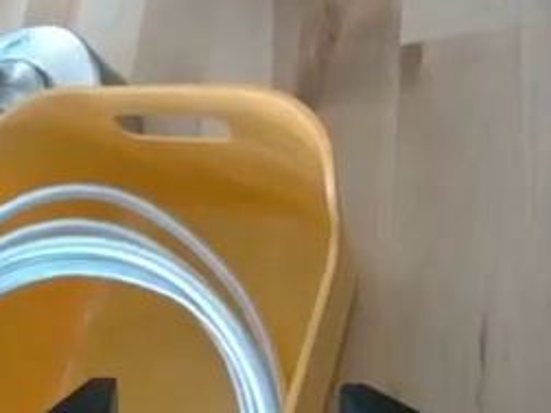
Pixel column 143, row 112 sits 0.24 m from the camera.
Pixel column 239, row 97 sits 0.22 m from the camera.
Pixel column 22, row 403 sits 0.26 m from the camera.
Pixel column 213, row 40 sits 0.34 m from the camera.
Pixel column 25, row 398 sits 0.26 m from the camera.
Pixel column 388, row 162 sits 0.28 m from the camera.
